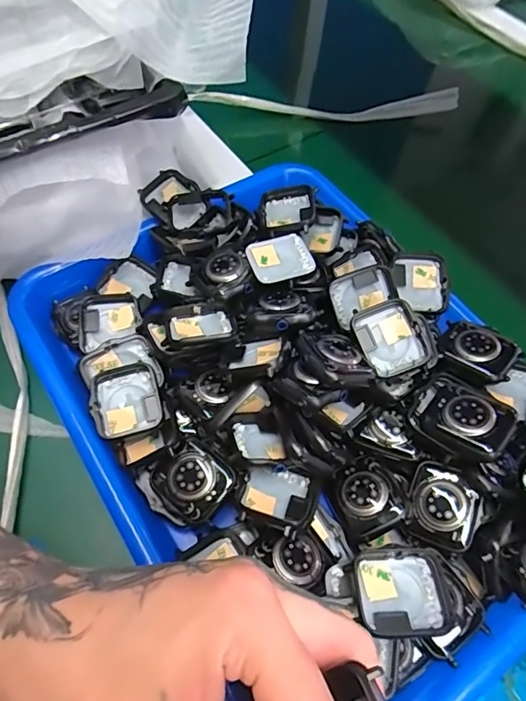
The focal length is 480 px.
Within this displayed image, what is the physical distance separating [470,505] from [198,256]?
22.1 centimetres

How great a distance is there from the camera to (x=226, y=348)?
29.3 cm

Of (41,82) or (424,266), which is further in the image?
(424,266)

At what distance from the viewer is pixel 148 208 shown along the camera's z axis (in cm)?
33.8

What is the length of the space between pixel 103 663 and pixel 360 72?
955 millimetres

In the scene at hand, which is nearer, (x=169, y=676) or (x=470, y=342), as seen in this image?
(x=169, y=676)

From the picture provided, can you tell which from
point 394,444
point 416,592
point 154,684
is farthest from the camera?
point 394,444

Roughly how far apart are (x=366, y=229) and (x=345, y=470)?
16.8cm

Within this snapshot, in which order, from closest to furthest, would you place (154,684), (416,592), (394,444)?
(154,684) < (416,592) < (394,444)

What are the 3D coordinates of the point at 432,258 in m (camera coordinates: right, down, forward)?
(0.112, -0.060, 0.314)

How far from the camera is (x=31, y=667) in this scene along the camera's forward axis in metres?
0.141

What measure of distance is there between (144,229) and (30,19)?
0.439ft

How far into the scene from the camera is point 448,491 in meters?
0.250

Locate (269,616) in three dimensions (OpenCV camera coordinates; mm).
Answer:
(2, 80, 143)

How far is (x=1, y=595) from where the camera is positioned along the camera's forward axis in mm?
158

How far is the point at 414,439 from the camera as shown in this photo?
26.5 cm

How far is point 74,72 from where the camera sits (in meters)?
0.251

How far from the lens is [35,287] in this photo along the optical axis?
31.3 centimetres

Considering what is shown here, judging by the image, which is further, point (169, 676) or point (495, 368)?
point (495, 368)

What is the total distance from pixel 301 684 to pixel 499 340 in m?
0.221

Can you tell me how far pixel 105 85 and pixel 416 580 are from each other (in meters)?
0.309

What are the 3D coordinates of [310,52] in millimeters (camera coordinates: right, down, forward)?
(82, -515, 823)

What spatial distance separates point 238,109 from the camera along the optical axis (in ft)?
1.474
